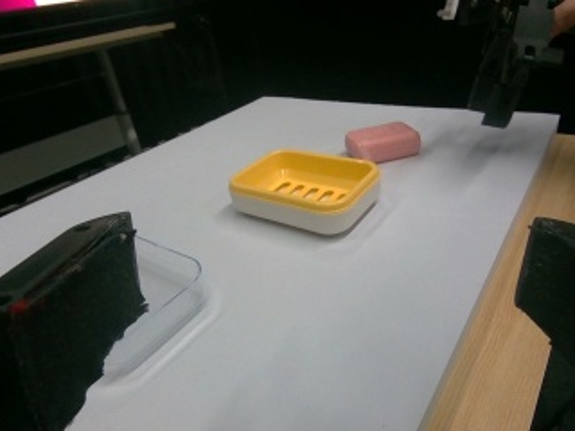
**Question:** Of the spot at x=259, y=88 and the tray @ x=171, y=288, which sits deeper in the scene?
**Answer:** The spot at x=259, y=88

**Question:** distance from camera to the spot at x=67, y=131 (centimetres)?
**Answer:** ~160.6 centimetres

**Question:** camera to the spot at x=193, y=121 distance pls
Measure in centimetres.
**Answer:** ~202.7 centimetres

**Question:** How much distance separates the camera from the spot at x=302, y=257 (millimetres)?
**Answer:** ~322 millimetres

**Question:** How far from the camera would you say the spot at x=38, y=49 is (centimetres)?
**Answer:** ~116.0 centimetres

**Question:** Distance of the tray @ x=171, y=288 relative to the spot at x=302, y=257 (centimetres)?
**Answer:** ~10.8 centimetres

